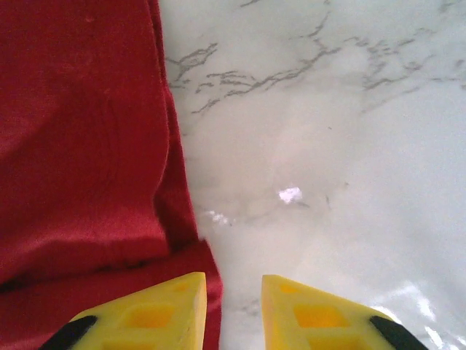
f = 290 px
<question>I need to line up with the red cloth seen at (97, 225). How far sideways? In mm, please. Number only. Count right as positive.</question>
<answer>-47</answer>
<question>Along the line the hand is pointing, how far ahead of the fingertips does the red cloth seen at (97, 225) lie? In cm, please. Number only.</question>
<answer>1.1</answer>
